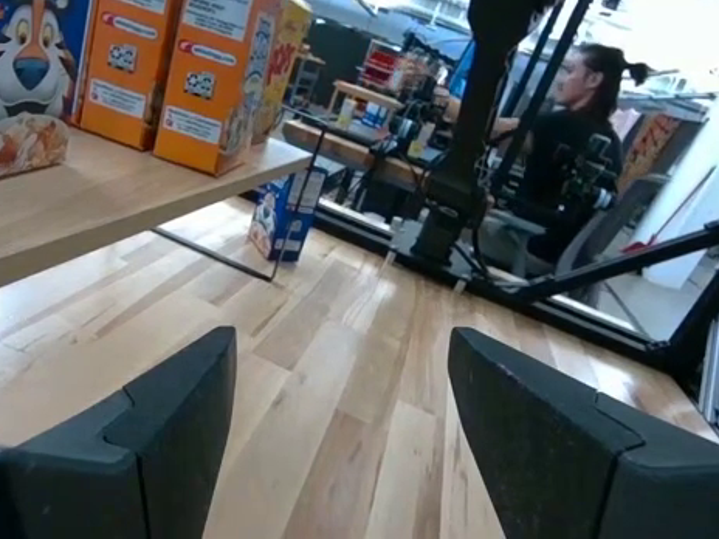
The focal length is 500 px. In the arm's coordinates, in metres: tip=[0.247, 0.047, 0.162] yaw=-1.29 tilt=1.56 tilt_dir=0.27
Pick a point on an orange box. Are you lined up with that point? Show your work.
Orange box: at (213, 99)
Spot straight below the gripper: below the image
Offset right in the image ≈ -0.074 m
Offset up in the image ≈ 0.213 m
Image right, in the arm's axes = (cos(yaw), sin(yaw)) = (cos(-1.29), sin(-1.29)) = (0.277, -0.961)
Image up, in the arm's axes = (-sin(yaw), cos(yaw)) = (0.961, 0.277)
Move = offset right × image right + offset up × image up = -0.074 × (0.277, -0.961) + 0.213 × (0.961, 0.277) = (0.184, 0.130) m
Goal = tip + move = (0.247, 0.047) + (0.184, 0.130) = (0.431, 0.177) m
Distance to move = √(0.184² + 0.130²) = 0.225 m
Lined up (within 0.02 m)? 0.225 ≥ 0.02, so no
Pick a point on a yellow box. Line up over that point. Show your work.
Yellow box: at (295, 20)
Spot straight below the gripper: below the image
Offset right in the image ≈ -0.046 m
Offset up in the image ≈ 0.362 m
Image right, in the arm's axes = (cos(yaw), sin(yaw)) = (cos(-1.29), sin(-1.29)) = (0.277, -0.961)
Image up, in the arm's axes = (-sin(yaw), cos(yaw)) = (0.961, 0.277)
Move = offset right × image right + offset up × image up = -0.046 × (0.277, -0.961) + 0.362 × (0.961, 0.277) = (0.335, 0.144) m
Goal = tip + move = (0.247, 0.047) + (0.335, 0.144) = (0.582, 0.191) m
Distance to move = √(0.335² + 0.144²) = 0.365 m
Lined up before the move (within 0.02 m)? 0.365 ≥ 0.02, so no
